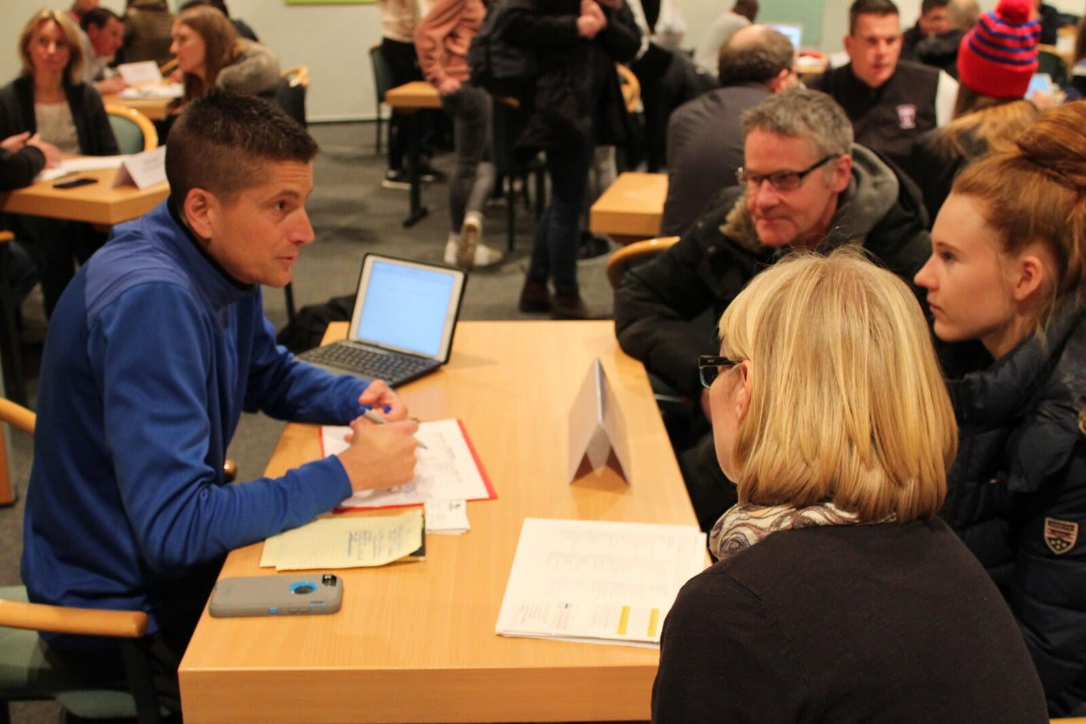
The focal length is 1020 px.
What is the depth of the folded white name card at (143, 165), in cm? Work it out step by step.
Opposite edges: (114, 182), (165, 167)
Real span: about 17.7 cm
Span in the image = sqrt((165 - 114)^2 + (182 - 167)^2) = 53 px
Depth = focal length * real span / span in the image = 1020 * 17.7 / 53 = 340.6 cm
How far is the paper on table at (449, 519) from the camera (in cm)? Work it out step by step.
Opposite edges: (424, 517), (467, 517)
Real span: about 6.6 cm
Span in the image = 467 - 424 = 43 px
Depth = focal length * real span / span in the image = 1020 * 6.6 / 43 = 156.6 cm
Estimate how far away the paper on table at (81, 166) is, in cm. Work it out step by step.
Opposite edges: (42, 171), (127, 157)
Real span: about 32.3 cm
Span in the image = sqrt((127 - 42)^2 + (171 - 157)^2) = 86 px
Depth = focal length * real span / span in the image = 1020 * 32.3 / 86 = 383.1 cm
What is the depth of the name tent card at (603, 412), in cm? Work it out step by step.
Opposite edges: (596, 357), (596, 470)
Real span: about 18.9 cm
Span in the image = 470 - 357 = 113 px
Depth = focal length * real span / span in the image = 1020 * 18.9 / 113 = 170.6 cm
